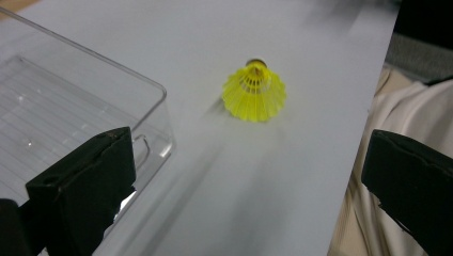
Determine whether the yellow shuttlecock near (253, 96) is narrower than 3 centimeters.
no

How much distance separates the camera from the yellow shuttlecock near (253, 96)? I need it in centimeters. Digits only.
26

